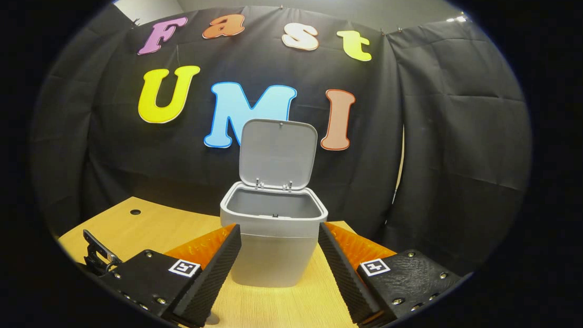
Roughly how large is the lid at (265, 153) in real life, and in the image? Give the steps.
Actual size ≈ 18.7 cm
Opposite edges: (239, 151), (314, 157)
Apparent size = sqrt((314 - 239)^2 + (157 - 151)^2) = 75 px
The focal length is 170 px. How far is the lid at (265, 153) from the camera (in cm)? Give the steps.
Depth = focal length * actual size / apparent size = 170 * 18.7 / 75 = 42.4 cm
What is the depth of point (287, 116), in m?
0.619
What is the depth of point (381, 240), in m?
0.655
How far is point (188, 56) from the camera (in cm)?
54.8
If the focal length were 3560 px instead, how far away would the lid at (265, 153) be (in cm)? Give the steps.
Depth = focal length * actual size / apparent size = 3560 * 18.7 / 75 = 887.6 cm
